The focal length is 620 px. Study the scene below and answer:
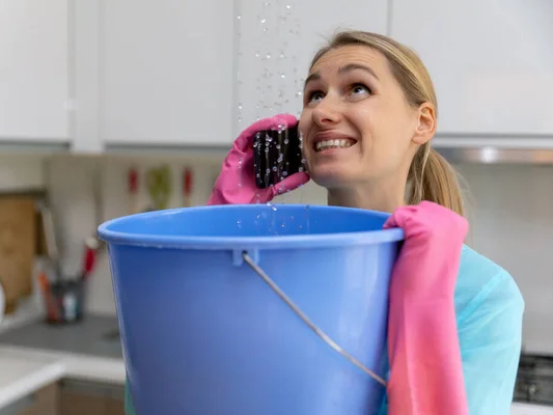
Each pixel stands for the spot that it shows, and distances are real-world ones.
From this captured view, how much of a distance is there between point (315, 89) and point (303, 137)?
76mm

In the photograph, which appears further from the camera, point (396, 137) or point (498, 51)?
point (498, 51)

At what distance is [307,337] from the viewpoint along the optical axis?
0.49 meters

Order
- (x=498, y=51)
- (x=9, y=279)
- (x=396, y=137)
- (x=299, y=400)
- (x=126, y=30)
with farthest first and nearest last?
(x=9, y=279)
(x=126, y=30)
(x=498, y=51)
(x=396, y=137)
(x=299, y=400)

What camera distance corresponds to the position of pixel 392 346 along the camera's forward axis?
53cm

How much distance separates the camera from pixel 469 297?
27.4 inches

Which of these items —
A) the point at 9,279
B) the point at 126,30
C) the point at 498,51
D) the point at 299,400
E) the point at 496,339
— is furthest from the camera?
the point at 9,279

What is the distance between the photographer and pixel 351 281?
489 mm

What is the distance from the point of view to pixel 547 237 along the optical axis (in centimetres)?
181

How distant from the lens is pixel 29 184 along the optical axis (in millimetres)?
2178

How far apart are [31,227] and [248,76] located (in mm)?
1043

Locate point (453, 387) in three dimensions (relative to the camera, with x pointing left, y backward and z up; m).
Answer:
(-0.15, -0.52, -0.15)

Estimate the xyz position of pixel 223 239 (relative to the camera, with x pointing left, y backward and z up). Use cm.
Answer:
(4, -45, -2)

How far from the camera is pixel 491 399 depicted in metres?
0.60

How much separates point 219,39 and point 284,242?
1330 mm

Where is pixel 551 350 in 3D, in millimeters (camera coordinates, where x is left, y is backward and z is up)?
(-799, -1826, -415)

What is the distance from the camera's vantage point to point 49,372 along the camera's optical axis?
168cm

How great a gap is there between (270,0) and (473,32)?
53 centimetres

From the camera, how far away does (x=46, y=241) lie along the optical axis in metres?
2.21

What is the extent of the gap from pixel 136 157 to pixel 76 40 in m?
0.44

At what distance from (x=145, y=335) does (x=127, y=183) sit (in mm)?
1698

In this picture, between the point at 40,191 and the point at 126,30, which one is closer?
the point at 126,30

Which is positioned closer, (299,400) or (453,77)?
(299,400)
